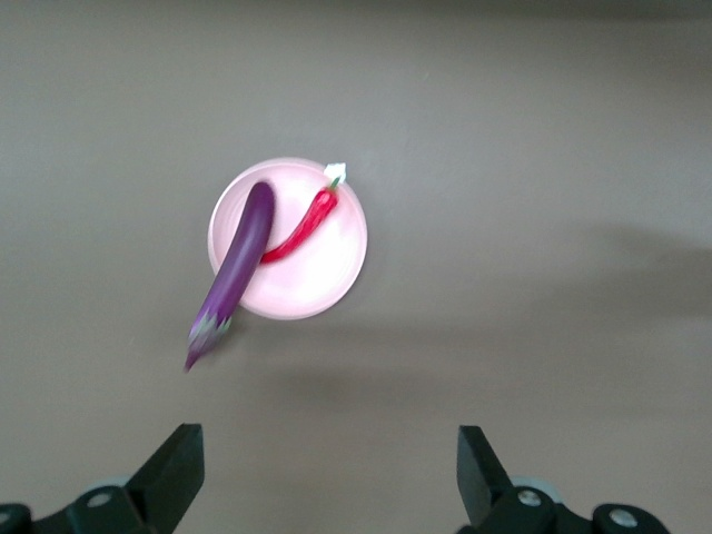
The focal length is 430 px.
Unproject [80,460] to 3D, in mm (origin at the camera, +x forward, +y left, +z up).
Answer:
(586, 382, -258)

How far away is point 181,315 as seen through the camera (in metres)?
0.573

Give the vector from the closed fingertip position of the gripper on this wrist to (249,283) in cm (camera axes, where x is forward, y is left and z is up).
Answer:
(39.4, 13.2, 4.8)

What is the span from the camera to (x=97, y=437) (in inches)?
22.99

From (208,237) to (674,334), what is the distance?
0.633 metres

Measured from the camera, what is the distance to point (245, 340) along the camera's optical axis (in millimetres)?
577

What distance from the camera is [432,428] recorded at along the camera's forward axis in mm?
587

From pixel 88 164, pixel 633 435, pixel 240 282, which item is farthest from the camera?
pixel 633 435

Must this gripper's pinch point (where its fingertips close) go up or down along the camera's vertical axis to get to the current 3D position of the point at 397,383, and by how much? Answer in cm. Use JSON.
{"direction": "down", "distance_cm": 8.8}

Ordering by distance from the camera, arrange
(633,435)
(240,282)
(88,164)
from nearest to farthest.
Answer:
(240,282) → (88,164) → (633,435)

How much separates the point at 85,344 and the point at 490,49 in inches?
25.93

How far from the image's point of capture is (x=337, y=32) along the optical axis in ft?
1.786

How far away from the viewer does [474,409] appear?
58.6 cm

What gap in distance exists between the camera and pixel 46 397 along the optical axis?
0.580 metres

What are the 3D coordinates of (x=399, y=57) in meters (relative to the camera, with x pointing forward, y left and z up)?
(0.548, -0.052, 0.274)

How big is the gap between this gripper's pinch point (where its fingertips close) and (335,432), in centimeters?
45.1

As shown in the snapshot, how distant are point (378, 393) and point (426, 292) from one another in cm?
15.1

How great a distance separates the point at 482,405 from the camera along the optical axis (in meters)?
0.586

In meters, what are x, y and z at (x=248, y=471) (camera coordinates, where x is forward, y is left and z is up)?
(0.590, 0.153, -0.274)

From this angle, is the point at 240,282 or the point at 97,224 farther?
the point at 97,224

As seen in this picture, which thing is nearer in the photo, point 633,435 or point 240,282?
point 240,282

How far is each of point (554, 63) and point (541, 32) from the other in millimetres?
43

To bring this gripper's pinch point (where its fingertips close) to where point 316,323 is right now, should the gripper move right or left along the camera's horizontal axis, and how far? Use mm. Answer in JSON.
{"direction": "left", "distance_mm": 47}

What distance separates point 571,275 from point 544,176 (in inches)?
5.37

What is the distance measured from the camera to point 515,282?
573 millimetres

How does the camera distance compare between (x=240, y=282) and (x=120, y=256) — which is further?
(x=120, y=256)

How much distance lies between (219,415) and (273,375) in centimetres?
9.2
